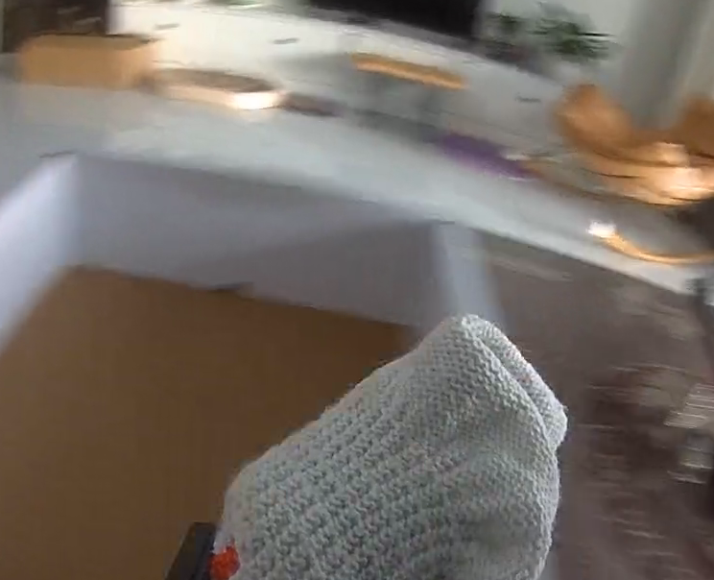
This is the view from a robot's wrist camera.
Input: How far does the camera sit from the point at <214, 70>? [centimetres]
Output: around 297.7 cm
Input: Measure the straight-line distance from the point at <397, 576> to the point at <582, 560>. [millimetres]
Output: around 309 mm
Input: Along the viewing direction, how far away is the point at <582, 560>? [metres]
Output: around 0.333 m
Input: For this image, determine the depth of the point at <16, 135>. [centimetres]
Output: around 212.4 cm
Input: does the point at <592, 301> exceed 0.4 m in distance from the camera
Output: yes
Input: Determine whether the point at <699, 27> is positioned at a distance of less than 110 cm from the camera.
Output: no
